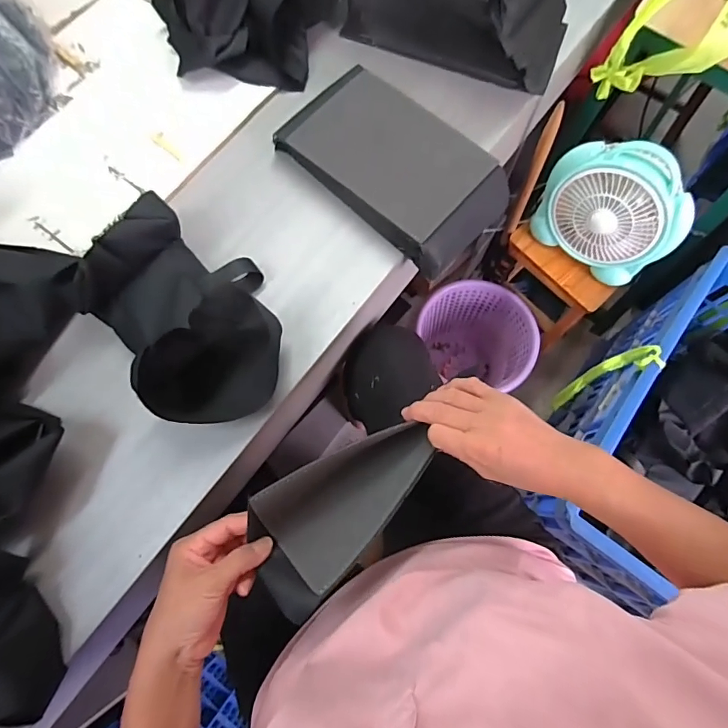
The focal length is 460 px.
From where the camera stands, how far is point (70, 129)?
619mm

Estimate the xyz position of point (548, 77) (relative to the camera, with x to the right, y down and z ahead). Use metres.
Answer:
(0.258, -0.399, 0.640)

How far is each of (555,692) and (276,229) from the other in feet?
1.779

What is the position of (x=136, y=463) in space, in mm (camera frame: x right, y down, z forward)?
(-249, 110, 507)

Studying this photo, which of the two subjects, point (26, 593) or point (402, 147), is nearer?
point (26, 593)

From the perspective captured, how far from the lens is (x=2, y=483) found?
0.418 meters

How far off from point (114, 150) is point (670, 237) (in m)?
0.844

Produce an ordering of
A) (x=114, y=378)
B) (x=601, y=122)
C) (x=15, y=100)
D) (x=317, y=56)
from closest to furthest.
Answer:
(x=114, y=378)
(x=15, y=100)
(x=317, y=56)
(x=601, y=122)

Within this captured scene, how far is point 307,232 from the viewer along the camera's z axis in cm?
59.8

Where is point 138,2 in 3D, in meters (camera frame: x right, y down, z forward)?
(-0.324, -0.520, 0.674)

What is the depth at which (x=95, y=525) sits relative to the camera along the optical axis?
48.6 centimetres

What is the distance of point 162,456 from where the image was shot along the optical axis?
1.667ft

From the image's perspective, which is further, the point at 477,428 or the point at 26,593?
the point at 26,593

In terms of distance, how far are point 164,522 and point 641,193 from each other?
0.828m

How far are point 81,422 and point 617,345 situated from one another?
1114mm

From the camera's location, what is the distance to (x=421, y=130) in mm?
605

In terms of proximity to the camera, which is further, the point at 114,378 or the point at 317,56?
the point at 317,56

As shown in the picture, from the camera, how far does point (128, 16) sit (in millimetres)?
668

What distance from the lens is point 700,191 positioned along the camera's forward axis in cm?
116.4

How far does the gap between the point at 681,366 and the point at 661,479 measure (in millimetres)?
272

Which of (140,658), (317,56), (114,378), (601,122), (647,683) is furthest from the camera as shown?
(601,122)

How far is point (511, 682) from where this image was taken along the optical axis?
249mm

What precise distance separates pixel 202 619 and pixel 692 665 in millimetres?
336
